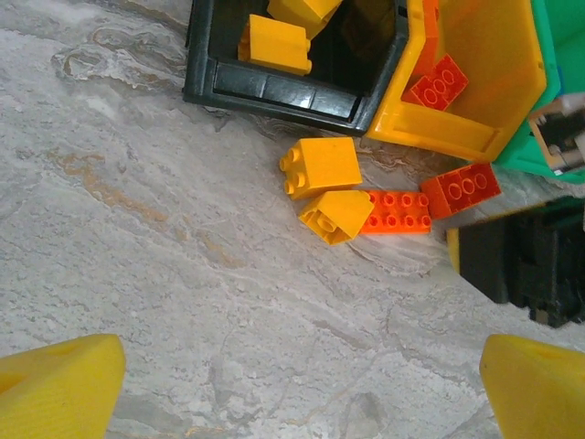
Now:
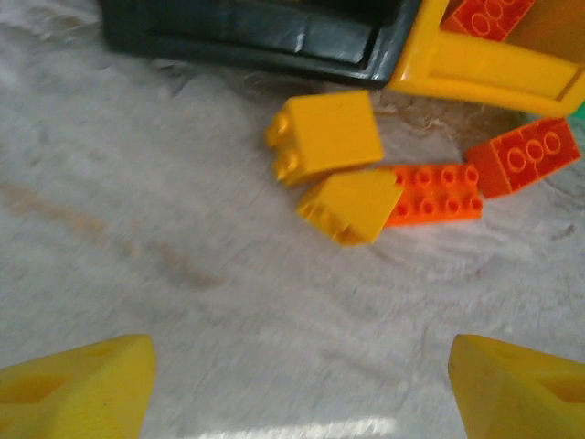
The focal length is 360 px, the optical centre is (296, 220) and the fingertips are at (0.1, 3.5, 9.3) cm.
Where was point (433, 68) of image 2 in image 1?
[397, 124]
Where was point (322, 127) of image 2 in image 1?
[321, 159]
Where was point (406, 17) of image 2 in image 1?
[379, 92]
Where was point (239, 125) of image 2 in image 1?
[261, 155]
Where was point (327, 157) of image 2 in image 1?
[324, 179]
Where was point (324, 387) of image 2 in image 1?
[315, 346]
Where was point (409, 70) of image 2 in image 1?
[381, 125]
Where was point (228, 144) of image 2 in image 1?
[253, 167]
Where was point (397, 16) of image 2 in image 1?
[373, 91]
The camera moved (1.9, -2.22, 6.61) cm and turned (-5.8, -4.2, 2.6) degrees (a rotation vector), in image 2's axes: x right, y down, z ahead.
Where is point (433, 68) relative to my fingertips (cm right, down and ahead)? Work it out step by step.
Same point in image 1: (397, 124)
Lens distortion: small
Without the rotation = (397, 124) rotated by (5.8, 4.2, -2.6) degrees = (425, 75)
Disparity in x = 425 - 433 = -8 px, too small to triangulate
Depth ~ 16.5 cm
Right of the camera = (x - centre x) * depth / focal length = (433 - 296) * 16.5 / 360 = 6.3 cm
Down from the camera = (y - centre y) * depth / focal length = (68 - 220) * 16.5 / 360 = -7.0 cm
From the fingertips = (right, down, depth) - fingertips = (6.3, -7.0, 16.5) - (0.1, 3.5, 9.3) = (6.2, -10.5, 7.2) cm
If I closed now, would that point be between the fingertips? no
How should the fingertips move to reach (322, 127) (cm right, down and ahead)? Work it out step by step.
Same point in image 1: (321, 159)
Lens distortion: small
Without the rotation = (321, 159) rotated by (5.8, 4.2, -2.6) degrees = (345, 118)
Disparity in x = 345 - 322 = 23 px
Pixels from centre = 345 - 296 = 49 px
Depth = (focal length * move right - pixels from centre * move ahead) / disparity = (360 * 1.9 - 49 * 6.61) / 23 = (684 - 323.89) / 23 = 360.11 / 23 = 15.7 cm
Right of the camera = (x - centre x) * depth / focal length = (322 - 296) * 15.7 / 360 = 1.1 cm
Down from the camera = (y - centre y) * depth / focal length = (127 - 220) * 15.7 / 360 = -4.1 cm
From the fingertips = (right, down, depth) - fingertips = (1.1, -4.1, 15.7) - (0.1, 3.5, 9.3) = (1.0, -7.6, 6.4) cm
If I closed now, would that point be between the fingertips? no
